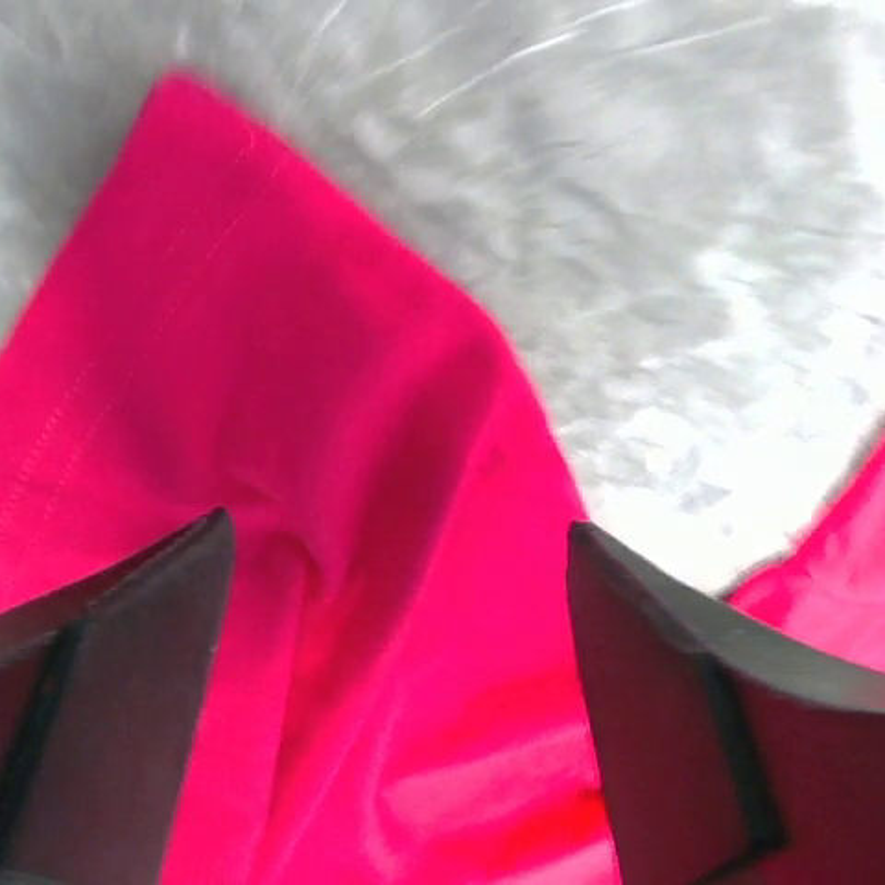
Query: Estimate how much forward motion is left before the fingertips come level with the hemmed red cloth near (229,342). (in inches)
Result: 1.0 inches.
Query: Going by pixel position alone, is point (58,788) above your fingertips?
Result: No.
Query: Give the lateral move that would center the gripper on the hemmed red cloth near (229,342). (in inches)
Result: 1.3 inches left.
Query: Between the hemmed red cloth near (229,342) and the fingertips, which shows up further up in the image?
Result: The hemmed red cloth near (229,342).
